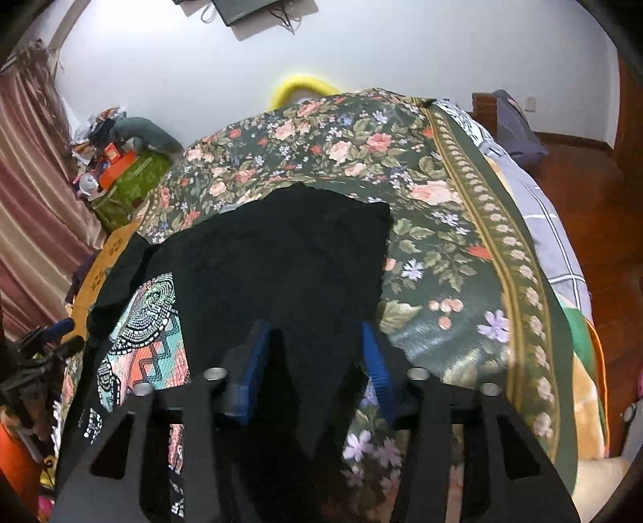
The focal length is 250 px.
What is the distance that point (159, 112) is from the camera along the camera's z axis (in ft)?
3.607

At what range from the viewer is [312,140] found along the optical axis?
41.8cm

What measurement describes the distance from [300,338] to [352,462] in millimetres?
74

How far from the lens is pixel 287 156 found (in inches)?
17.80

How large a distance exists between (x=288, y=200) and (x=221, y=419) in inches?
7.36

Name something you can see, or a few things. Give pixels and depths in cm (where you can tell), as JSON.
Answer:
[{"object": "yellow ring", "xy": [297, 86]}, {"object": "bedspread", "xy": [442, 225], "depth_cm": 17.5}, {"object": "cluttered green box", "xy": [128, 172], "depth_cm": 109.1}, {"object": "grey checked sheet", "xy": [542, 217]}, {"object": "curtain", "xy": [28, 181]}]

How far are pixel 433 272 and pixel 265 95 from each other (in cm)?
131.3

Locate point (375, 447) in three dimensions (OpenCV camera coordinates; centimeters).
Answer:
(3.1, 8.9, 9.7)

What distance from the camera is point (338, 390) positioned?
0.373 ft

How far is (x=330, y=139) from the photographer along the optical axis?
397mm

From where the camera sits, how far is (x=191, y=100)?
1.055m

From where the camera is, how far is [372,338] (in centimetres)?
10.1

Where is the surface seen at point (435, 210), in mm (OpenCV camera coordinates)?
(113, -53, 206)

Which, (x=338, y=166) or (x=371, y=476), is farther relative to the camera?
(x=338, y=166)

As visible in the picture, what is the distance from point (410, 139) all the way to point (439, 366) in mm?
334

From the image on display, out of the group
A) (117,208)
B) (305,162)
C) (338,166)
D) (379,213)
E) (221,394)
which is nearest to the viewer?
(221,394)

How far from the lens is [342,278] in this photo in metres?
0.151

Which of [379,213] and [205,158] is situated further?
[205,158]
